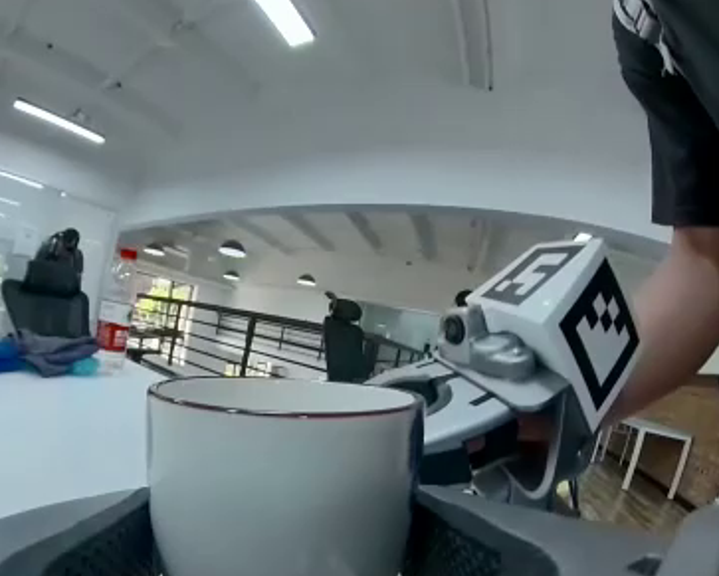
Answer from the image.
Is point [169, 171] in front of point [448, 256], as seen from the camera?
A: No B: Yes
B: Yes

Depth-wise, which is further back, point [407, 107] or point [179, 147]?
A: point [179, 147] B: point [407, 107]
A: point [179, 147]

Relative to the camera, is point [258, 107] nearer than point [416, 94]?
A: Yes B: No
B: No

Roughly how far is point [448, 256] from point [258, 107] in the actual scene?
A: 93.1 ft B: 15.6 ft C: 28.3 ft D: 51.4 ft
B: 15.6 ft

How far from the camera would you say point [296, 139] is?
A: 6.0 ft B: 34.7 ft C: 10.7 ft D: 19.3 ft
C: 10.7 ft

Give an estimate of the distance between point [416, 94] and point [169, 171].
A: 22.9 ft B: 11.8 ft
B: 11.8 ft

